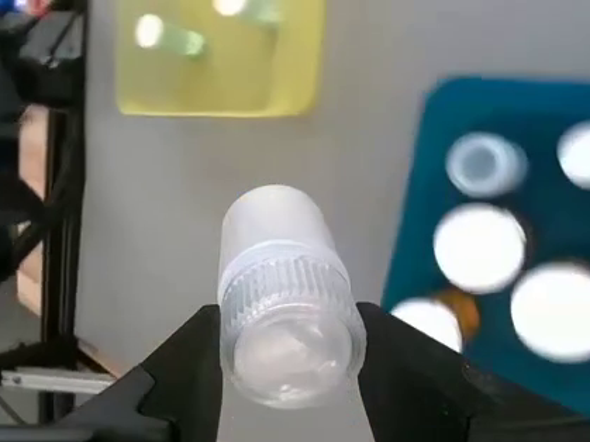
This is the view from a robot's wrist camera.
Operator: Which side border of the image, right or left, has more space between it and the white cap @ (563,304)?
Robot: left
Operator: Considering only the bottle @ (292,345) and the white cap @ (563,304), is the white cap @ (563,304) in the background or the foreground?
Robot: the background
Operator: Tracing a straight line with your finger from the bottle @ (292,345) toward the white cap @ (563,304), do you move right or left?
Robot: right
